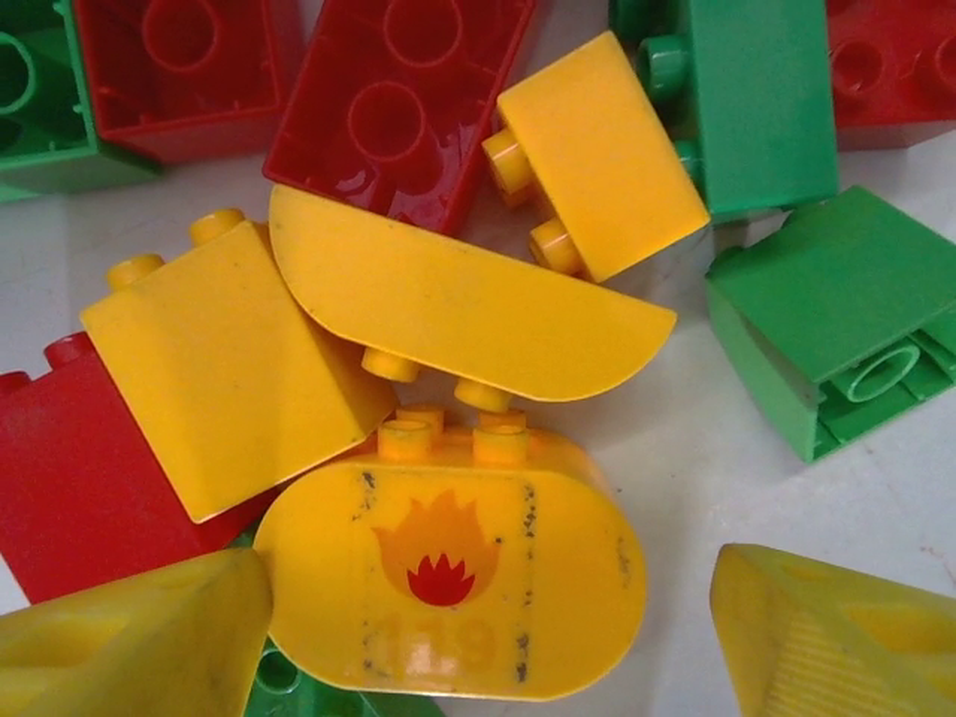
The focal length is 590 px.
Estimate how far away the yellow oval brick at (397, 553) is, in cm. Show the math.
True size ≈ 6.2 cm
Edge pixels: (255, 545), (644, 569)
Size in pixels = sqrt((644 - 255)^2 + (569 - 545)^2) = 390 px
Distance from the camera = focal length * true size / size in pixels = 590 * 6.2 / 390 = 9.4 cm
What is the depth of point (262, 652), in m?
0.10
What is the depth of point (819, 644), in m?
0.07
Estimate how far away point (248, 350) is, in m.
0.09
